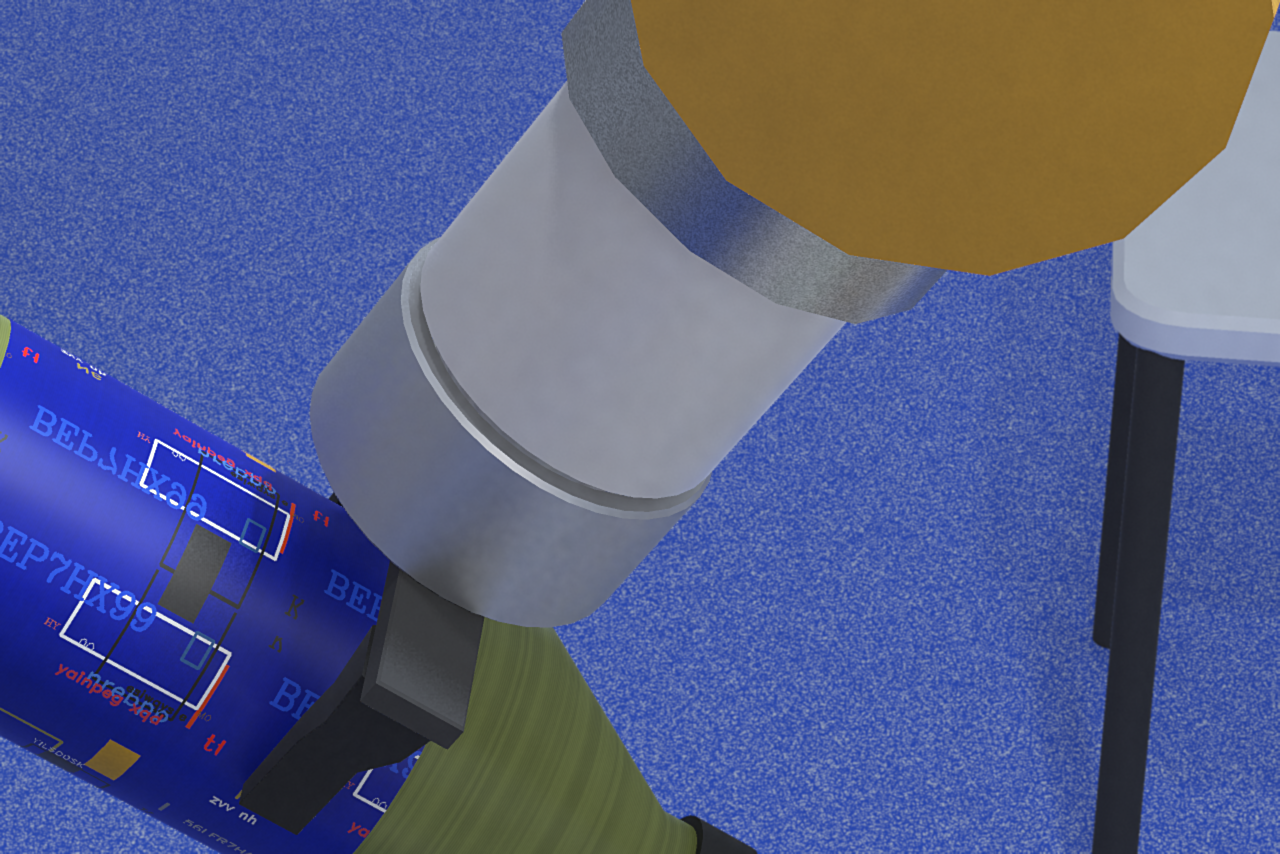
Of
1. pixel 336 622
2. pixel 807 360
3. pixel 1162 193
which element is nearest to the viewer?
pixel 1162 193

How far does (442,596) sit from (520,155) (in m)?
0.077

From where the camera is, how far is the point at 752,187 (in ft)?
2.072

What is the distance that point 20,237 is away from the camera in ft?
11.321

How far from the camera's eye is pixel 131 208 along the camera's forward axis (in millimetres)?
3502

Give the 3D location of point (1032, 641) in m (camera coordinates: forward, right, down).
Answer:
(2.937, 0.273, 0.149)

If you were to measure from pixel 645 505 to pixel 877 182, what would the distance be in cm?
10.2

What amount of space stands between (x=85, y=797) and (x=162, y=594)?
2.045 m

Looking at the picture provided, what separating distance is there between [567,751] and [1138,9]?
0.702 feet

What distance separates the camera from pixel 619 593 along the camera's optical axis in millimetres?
2981

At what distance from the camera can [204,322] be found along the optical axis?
130.99 inches

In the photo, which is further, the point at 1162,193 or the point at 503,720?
the point at 503,720

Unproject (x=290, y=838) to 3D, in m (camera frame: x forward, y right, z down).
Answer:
(0.748, -0.062, 0.073)

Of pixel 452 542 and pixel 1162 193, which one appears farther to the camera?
pixel 452 542

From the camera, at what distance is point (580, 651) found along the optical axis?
2913mm

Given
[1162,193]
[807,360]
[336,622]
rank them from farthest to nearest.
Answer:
[336,622], [807,360], [1162,193]

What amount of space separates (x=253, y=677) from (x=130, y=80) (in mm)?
3036

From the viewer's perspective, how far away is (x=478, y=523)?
70.2 centimetres

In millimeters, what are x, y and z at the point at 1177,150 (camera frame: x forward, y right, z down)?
(610, 78, -40)

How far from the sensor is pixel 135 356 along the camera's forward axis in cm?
327.5

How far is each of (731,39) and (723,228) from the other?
0.142 ft

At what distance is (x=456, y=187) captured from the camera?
3551mm
